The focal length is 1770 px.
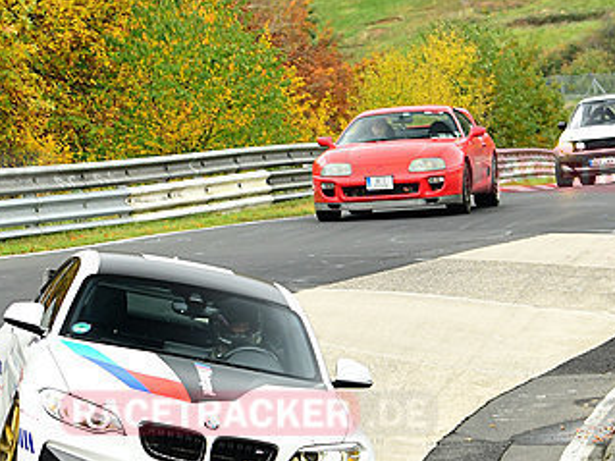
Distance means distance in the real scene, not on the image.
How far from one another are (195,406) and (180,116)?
3189cm

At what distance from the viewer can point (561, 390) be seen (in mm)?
14738

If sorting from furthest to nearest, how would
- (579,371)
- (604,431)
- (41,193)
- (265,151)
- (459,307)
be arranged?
1. (265,151)
2. (41,193)
3. (459,307)
4. (579,371)
5. (604,431)

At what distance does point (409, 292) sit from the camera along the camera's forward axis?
1941 centimetres

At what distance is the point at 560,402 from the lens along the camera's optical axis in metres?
14.3

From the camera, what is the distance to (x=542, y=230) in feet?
82.5

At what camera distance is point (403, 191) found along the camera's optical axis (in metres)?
27.4

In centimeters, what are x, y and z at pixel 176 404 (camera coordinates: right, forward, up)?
(-65, 876, -86)

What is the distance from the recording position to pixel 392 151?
27.6 m

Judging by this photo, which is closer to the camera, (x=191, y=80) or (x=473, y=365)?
(x=473, y=365)

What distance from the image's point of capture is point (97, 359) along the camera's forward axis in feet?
29.9

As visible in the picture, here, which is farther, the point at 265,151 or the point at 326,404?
the point at 265,151

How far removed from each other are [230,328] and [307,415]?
1010 millimetres

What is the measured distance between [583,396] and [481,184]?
14855 mm

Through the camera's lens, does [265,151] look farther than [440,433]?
Yes

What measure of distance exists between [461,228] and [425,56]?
5225 centimetres

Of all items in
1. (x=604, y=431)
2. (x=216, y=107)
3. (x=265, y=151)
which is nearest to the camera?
(x=604, y=431)

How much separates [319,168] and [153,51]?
1430 centimetres

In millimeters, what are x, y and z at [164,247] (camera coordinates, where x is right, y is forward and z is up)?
(-1932, 23875, -235)

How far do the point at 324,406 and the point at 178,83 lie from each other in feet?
105

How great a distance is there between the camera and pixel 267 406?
9043 mm

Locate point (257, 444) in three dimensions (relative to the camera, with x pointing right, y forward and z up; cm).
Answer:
(-25, 876, -106)

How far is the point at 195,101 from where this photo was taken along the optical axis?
40.5 meters
